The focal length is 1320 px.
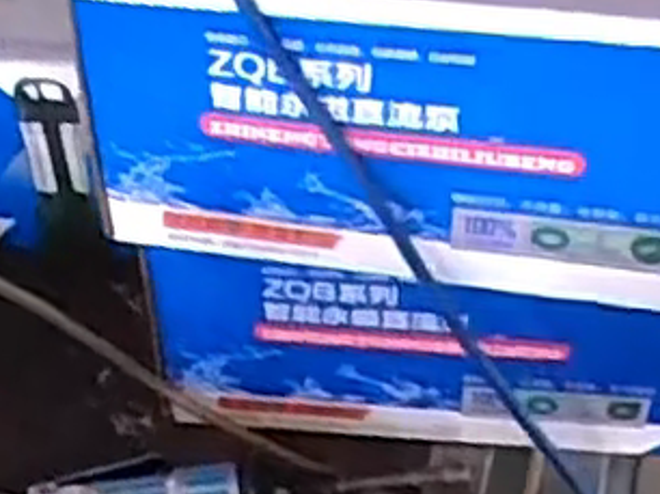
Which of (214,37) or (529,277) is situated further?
(529,277)

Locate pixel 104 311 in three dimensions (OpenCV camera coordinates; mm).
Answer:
(-159, 46, 927)

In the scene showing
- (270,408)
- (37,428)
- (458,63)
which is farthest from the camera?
(37,428)

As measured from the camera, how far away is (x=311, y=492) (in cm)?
77.4

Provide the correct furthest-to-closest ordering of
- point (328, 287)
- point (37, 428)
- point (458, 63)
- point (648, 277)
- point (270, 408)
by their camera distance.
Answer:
point (37, 428), point (270, 408), point (328, 287), point (648, 277), point (458, 63)

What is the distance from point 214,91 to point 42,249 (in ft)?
1.18

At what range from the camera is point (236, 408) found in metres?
0.81

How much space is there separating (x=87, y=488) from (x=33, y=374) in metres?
0.15

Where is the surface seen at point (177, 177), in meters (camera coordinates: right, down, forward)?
(-0.075, -0.034, 0.652)

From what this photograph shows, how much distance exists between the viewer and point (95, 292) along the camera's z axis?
3.039ft

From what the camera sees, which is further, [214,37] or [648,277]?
[648,277]

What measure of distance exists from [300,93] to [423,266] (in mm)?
121

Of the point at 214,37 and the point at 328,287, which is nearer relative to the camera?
the point at 214,37

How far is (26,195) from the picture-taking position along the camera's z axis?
892 mm

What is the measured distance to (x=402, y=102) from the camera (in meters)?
0.59

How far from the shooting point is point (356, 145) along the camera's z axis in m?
0.61

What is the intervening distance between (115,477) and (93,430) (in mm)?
130

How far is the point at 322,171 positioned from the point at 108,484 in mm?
250

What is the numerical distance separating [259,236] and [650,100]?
0.20 metres

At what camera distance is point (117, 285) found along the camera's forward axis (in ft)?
2.96

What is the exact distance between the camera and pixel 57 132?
85.1cm

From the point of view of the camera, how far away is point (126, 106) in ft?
2.04

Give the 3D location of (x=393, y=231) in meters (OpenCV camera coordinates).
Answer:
(0.031, -0.007, 0.652)
